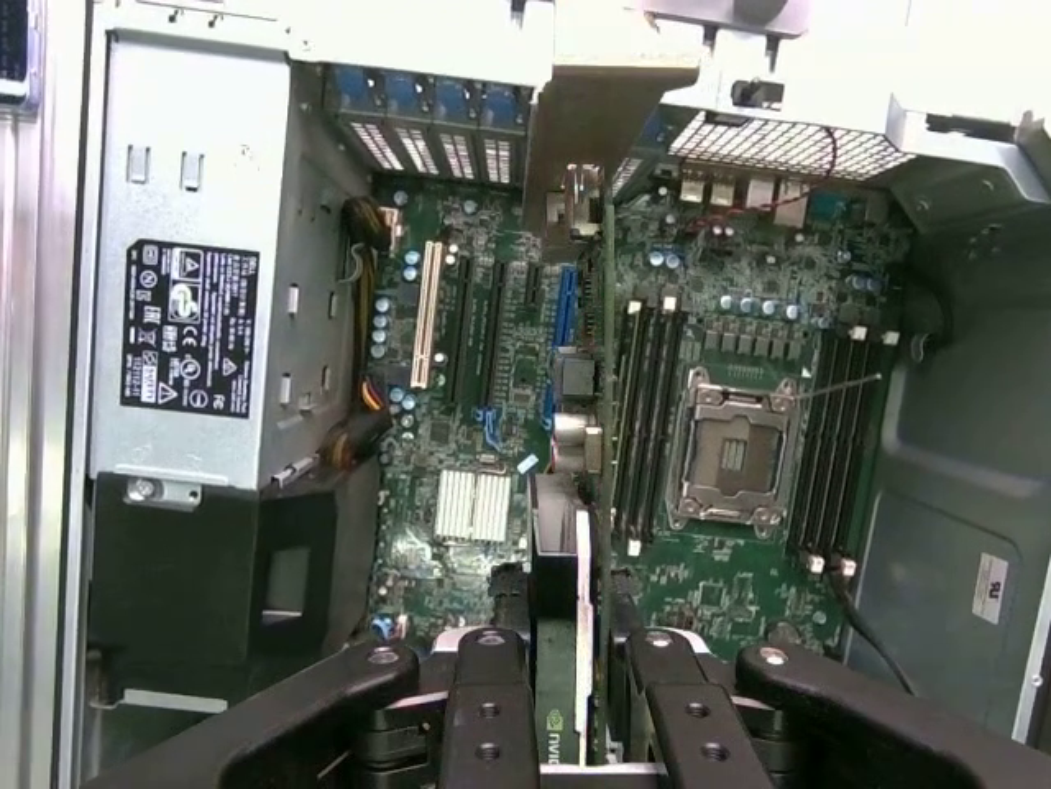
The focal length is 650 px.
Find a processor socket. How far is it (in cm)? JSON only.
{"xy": [734, 442], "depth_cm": 39.9}
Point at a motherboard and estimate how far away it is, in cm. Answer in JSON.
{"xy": [757, 291], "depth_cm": 39.1}
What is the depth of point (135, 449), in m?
0.249
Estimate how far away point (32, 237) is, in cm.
39.4
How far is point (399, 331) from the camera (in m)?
0.387
